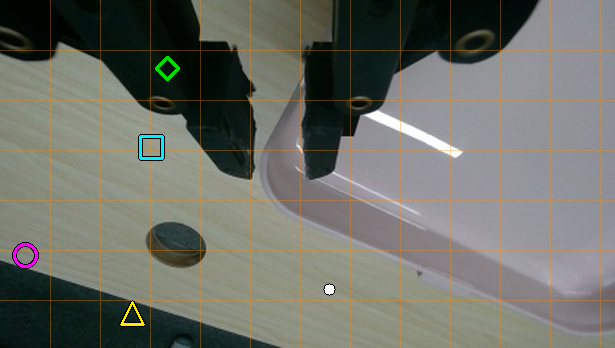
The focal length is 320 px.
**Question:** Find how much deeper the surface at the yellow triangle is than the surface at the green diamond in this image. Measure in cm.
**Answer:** approx. 114.5 cm

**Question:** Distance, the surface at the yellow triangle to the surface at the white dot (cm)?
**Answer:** approx. 122.4 cm

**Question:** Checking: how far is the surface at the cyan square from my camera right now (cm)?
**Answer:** approx. 22.5 cm

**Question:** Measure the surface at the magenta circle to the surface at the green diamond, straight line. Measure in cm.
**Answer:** approx. 31.3 cm

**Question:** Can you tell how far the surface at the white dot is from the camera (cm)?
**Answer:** approx. 29.5 cm

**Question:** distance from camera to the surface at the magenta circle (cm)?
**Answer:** approx. 26.9 cm

